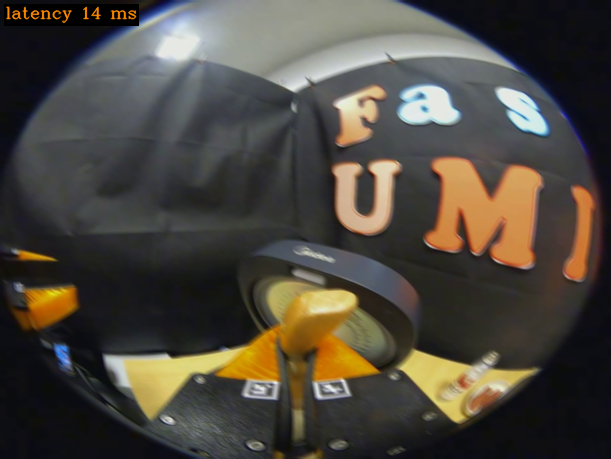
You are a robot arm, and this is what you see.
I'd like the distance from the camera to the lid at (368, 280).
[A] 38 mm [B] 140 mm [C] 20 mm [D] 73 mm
B
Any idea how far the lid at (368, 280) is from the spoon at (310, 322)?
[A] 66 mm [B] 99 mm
A
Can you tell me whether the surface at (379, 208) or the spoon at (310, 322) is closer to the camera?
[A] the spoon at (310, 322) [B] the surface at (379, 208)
A
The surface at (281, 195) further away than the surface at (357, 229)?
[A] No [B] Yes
B
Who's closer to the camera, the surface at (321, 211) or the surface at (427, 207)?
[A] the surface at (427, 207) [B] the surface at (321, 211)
A
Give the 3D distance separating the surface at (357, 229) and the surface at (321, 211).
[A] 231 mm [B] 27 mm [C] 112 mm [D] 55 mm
A
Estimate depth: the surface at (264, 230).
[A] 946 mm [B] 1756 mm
A
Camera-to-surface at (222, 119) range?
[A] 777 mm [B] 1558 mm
A
